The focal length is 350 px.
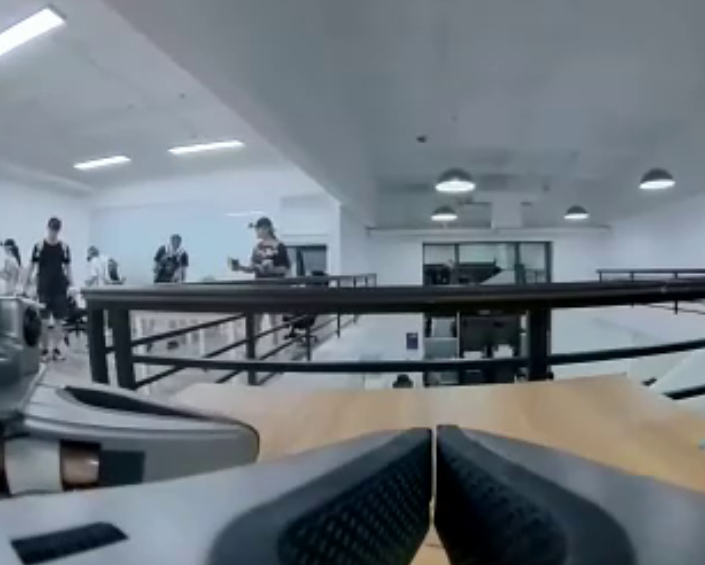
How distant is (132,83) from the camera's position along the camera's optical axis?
3.983 metres

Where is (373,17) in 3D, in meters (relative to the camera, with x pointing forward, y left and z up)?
(2.465, -0.073, 2.200)

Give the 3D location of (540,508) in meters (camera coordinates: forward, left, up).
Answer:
(0.057, -0.035, -0.047)

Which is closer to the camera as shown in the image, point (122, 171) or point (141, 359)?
point (141, 359)

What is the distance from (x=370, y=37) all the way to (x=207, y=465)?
11.244 ft

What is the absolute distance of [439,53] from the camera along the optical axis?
2888 millimetres

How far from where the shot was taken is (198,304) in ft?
3.561

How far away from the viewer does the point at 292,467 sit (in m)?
0.083

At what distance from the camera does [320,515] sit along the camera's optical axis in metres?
0.066

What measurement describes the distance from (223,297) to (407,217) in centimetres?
580.7

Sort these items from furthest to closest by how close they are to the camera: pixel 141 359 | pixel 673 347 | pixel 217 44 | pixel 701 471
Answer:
pixel 217 44, pixel 141 359, pixel 673 347, pixel 701 471

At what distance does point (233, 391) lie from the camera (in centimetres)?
90.3

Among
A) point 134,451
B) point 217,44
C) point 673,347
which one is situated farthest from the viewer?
point 217,44

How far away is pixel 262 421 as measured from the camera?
2.345 feet

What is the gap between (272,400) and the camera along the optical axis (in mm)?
835

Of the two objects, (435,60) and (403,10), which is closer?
(403,10)

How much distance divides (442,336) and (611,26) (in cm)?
592.8

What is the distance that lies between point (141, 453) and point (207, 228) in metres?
5.939

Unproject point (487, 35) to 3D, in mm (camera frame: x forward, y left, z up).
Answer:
(2557, -1137, 2267)

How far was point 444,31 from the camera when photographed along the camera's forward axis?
256.3 centimetres

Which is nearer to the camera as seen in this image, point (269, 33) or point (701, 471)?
point (701, 471)

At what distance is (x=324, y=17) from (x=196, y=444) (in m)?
3.255

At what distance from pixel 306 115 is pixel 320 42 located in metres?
0.768
